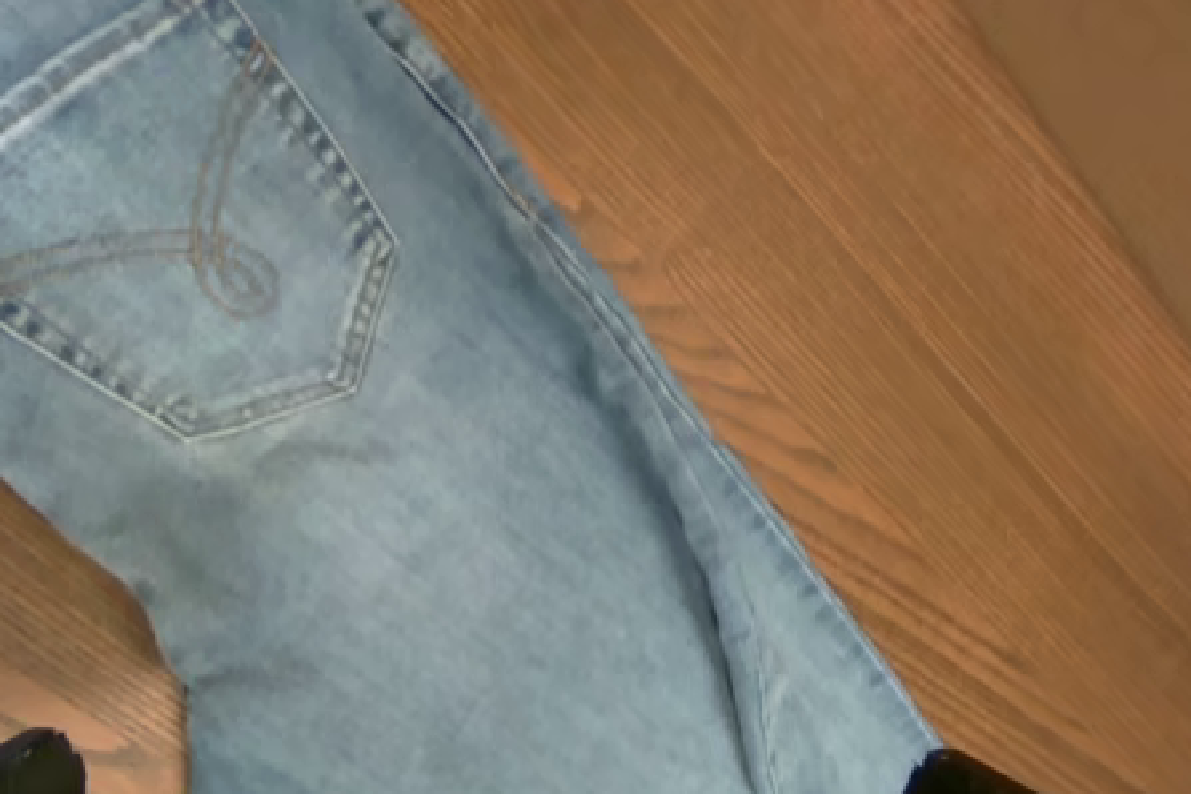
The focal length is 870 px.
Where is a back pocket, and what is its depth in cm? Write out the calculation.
Position in the image: (142, 214)
Edges: (19, 85), (259, 418)
Span in pixels = √((259 − 19)² + (418 − 85)²) = 410 px
Actual span ≈ 13.7 cm
Depth = focal length × actual span / span in pixels = 870 × 13.7 / 410 = 29.1 cm
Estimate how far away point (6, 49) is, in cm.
28.9
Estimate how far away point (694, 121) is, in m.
0.401
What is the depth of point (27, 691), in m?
0.295
